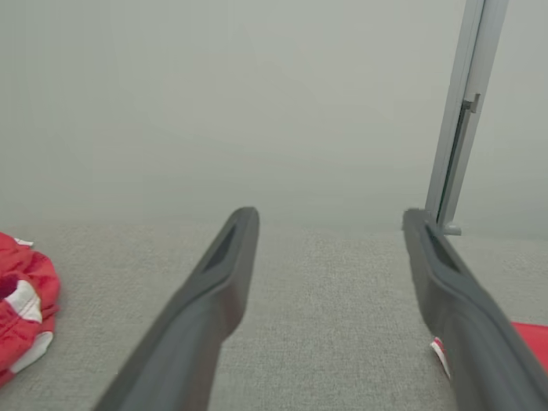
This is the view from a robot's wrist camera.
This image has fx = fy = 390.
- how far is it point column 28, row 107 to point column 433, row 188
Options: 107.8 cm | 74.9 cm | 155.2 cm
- 74.9 cm
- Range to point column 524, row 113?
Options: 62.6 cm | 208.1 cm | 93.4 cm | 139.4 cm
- 62.6 cm
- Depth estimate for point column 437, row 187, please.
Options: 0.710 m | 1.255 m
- 0.710 m
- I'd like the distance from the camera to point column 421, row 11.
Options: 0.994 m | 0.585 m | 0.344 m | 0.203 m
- 0.585 m
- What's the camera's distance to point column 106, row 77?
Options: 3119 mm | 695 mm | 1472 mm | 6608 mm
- 695 mm
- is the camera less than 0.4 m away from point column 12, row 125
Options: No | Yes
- No
